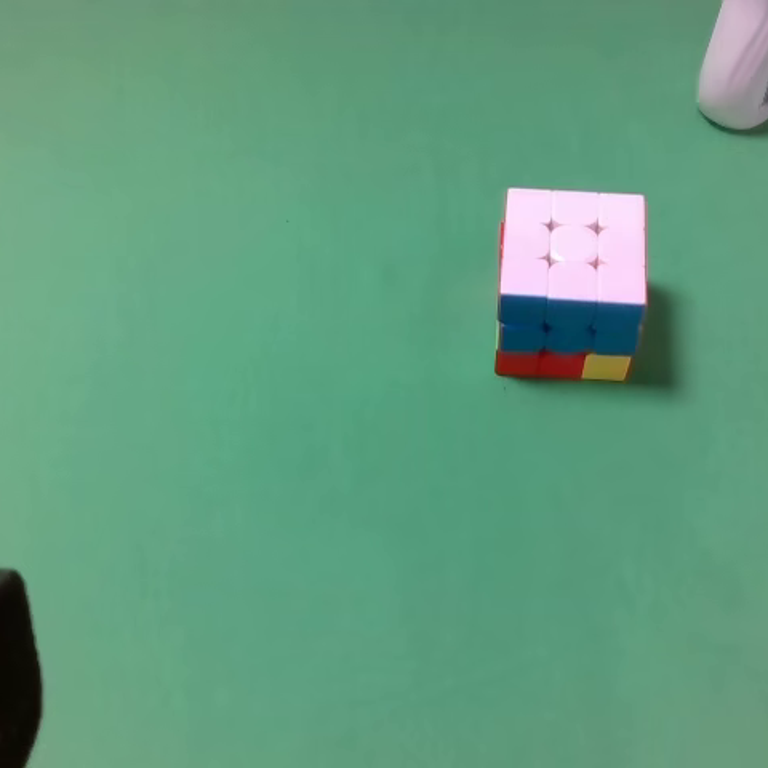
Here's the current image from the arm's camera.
What's the actual width across the cube @ [572, 247]? Roughly is fine. -> 5 centimeters
please estimate depth for the cube @ [572, 247]
Roughly is fine. -> 38 centimeters
From the image, estimate how long the cube @ [572, 247] really is. Roughly is fine. -> 8 centimeters
